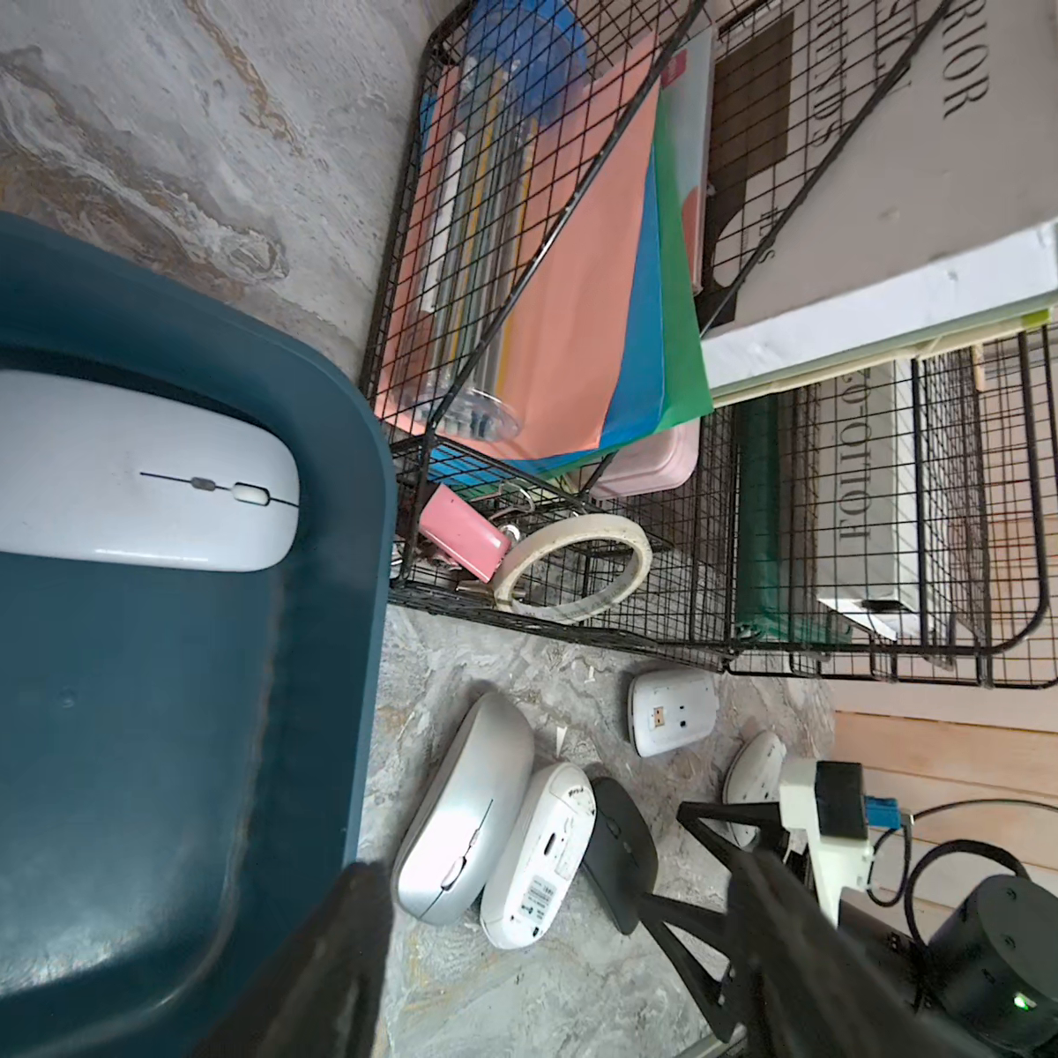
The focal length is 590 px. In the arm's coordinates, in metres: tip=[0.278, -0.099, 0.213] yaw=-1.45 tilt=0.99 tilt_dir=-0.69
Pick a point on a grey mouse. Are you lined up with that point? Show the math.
Grey mouse: pixel (465, 817)
Where the gripper would land if lowered straight down: (177, 736)
Error right in the picture: about 0.126 m
Error up in the picture: about -0.051 m
Picture right, in the arm's axes = (cos(yaw), sin(yaw)) = (cos(-1.45), sin(-1.45)) = (0.121, -0.993)
Picture up, in the arm's axes = (-sin(yaw), cos(yaw)) = (0.993, 0.121)
Move = error right * picture right + error up * picture up = 0.126 * (0.121, -0.993) + (-0.051) * (0.993, 0.121) = (-0.035, -0.131) m
Target = tip + move = (0.278, -0.099) + (-0.035, -0.131) = (0.243, -0.230) m
Length of the move = sqrt((-0.035)^2 + (-0.131)^2) = 0.136 m
Lined up (within 0.02 m)? 0.136 >= 0.02, so no
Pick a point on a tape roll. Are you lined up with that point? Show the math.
Tape roll: pixel (589, 526)
Where the gripper would land if lowered straight down: (177, 736)
Error right in the picture: about 0.151 m
Error up in the picture: about 0.084 m
Picture right, in the arm's axes = (cos(yaw), sin(yaw)) = (cos(-1.45), sin(-1.45)) = (0.121, -0.993)
Picture up, in the arm's axes = (-sin(yaw), cos(yaw)) = (0.993, 0.121)
Move = error right * picture right + error up * picture up = 0.151 * (0.121, -0.993) + 0.084 * (0.993, 0.121) = (0.102, -0.140) m
Target = tip + move = (0.278, -0.099) + (0.102, -0.140) = (0.380, -0.239) m
Length of the move = sqrt(0.102^2 + (-0.140)^2) = 0.173 m
Lined up (within 0.02 m)? 0.173 >= 0.02, so no
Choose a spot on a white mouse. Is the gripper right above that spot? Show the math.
White mouse: pixel (66, 468)
Where the gripper would land if lowered straight down: (177, 736)
Error right in the picture: about -0.045 m
Error up in the picture: about 0.086 m
Picture right, in the arm's axes = (cos(yaw), sin(yaw)) = (cos(-1.45), sin(-1.45)) = (0.121, -0.993)
Picture up, in the arm's axes = (-sin(yaw), cos(yaw)) = (0.993, 0.121)
Move = error right * picture right + error up * picture up = -0.045 * (0.121, -0.993) + 0.086 * (0.993, 0.121) = (0.080, 0.055) m
Target = tip + move = (0.278, -0.099) + (0.080, 0.055) = (0.358, -0.044) m
Length of the move = sqrt(0.080^2 + 0.055^2) = 0.097 m
Lined up (within 0.02 m)? 0.097 >= 0.02, so no
